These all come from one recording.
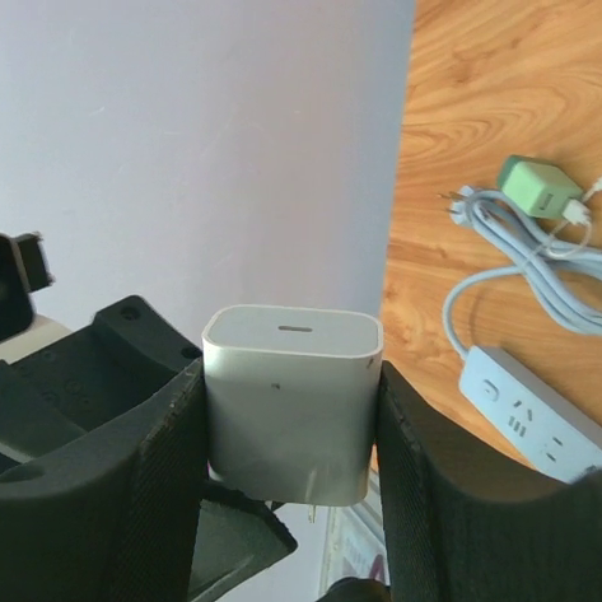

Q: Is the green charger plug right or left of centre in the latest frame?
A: right
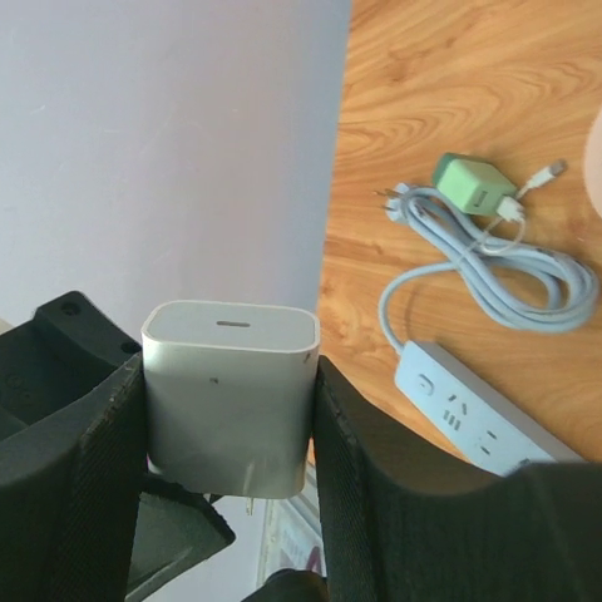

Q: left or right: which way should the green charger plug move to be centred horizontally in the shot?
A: left
